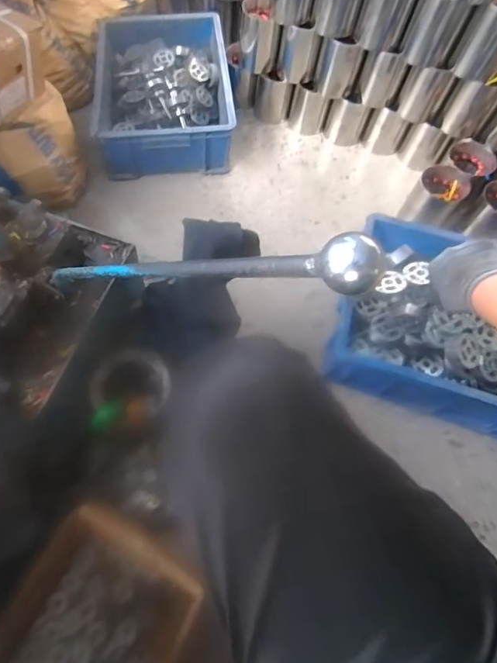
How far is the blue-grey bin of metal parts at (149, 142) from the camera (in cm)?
110.2
